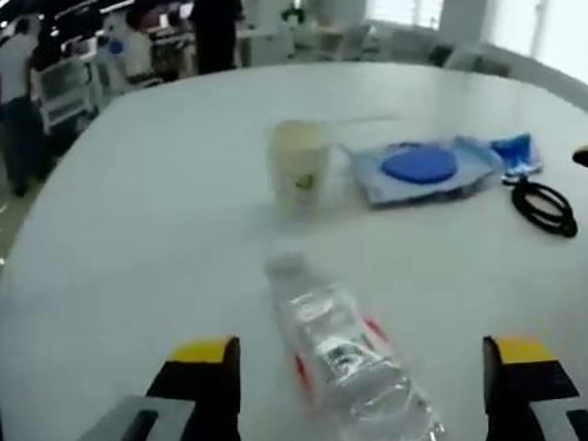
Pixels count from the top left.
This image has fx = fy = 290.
Question: distance camera the point at <262, 42>
Use meters. Use a full sentence.
Answer: The z-distance from the camera to the point at <262, 42> is 2.56 metres.

Question: In terms of depth, which comes first from the camera: the point at <471, 3> or the point at <227, 312>? Use a full sentence.
Answer: For the point at <471, 3> versus the point at <227, 312>, closer to the camera is the point at <227, 312>.

Question: What is the depth value of the point at <290, 170> in meters? Use a full sentence.
Answer: Seen from the camera, the point at <290, 170> lies at a depth of 0.25 metres.

Question: What's the camera depth reading for the point at <437, 309> in meters? Use a full sentence.
Answer: The depth of the point at <437, 309> is 0.20 metres.

Question: Which is the closer of the two, the point at <207, 70> or the point at <541, 35>? Use a full sentence.
Answer: Comparing the point at <207, 70> and the point at <541, 35>, the smaller distance from the camera belongs to the point at <541, 35>.

